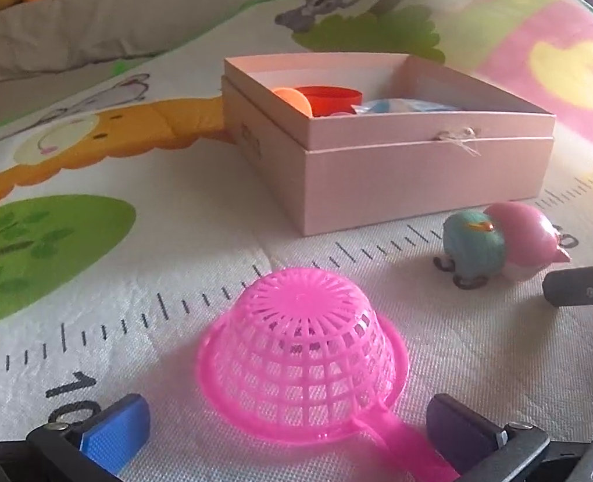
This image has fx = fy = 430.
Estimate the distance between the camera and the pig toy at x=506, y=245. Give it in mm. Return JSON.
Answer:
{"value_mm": 207}
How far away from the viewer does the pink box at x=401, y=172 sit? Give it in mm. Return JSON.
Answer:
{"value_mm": 241}
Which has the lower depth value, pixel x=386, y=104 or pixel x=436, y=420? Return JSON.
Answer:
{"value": "pixel x=436, y=420"}
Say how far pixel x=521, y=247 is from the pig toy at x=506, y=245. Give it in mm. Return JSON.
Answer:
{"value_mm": 8}
